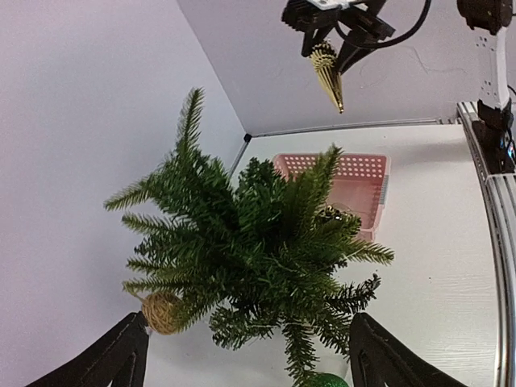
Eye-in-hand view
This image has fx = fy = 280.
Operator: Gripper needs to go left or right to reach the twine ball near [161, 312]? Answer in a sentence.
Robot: Measured against the claw, the twine ball near [161, 312] lies left.
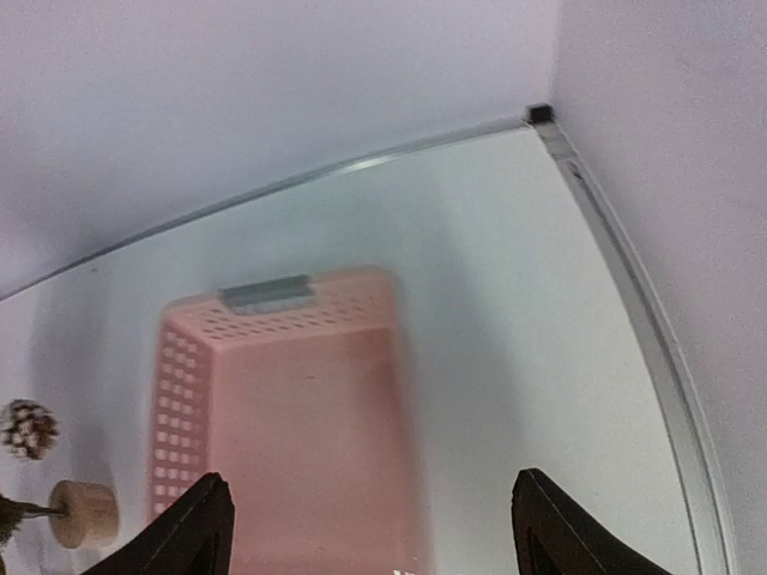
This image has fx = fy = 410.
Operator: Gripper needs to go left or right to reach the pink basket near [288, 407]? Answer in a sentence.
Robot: Measured against the claw, the pink basket near [288, 407] lies left.
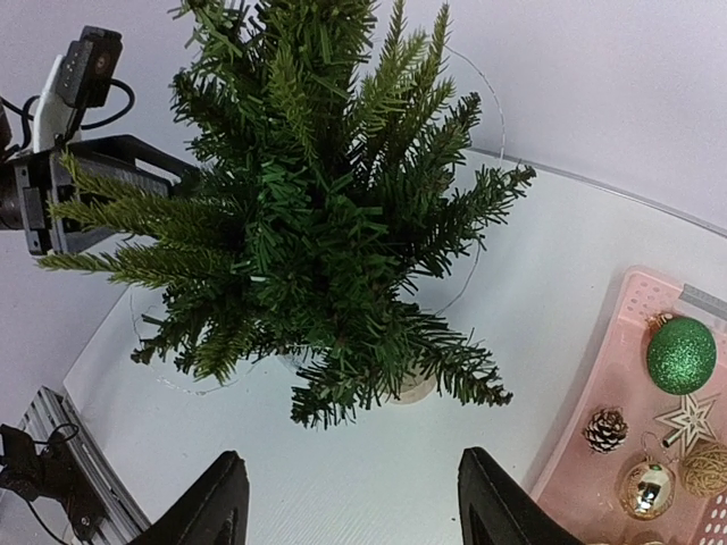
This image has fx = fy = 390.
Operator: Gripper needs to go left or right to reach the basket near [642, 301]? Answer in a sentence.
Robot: Measured against the claw, the basket near [642, 301] lies right.
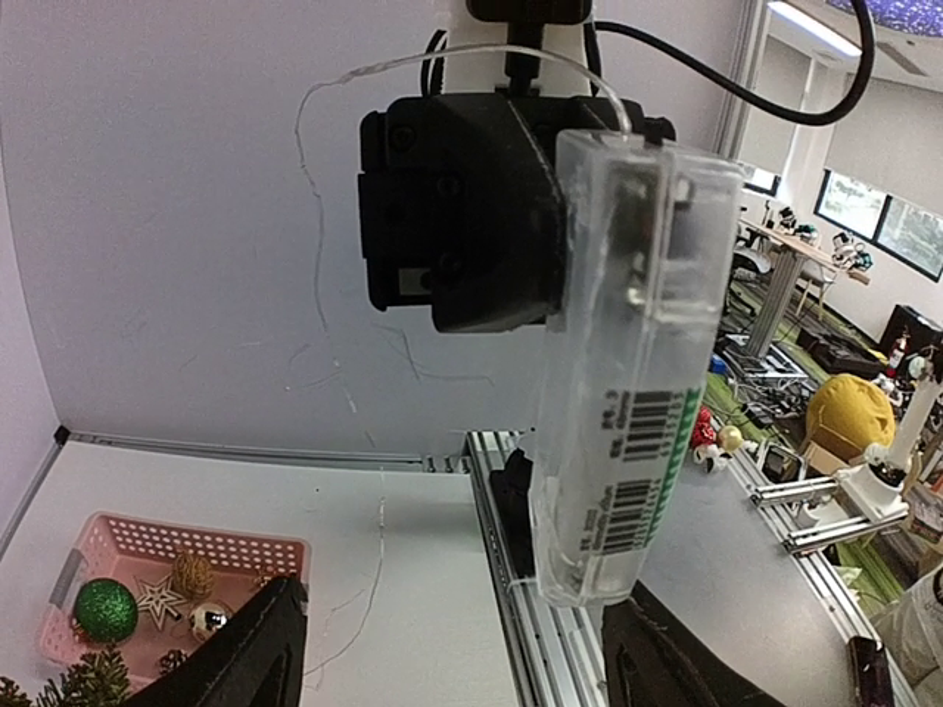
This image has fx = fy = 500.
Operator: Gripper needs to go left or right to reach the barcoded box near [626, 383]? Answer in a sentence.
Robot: Measured against the claw, the barcoded box near [626, 383] lies right.
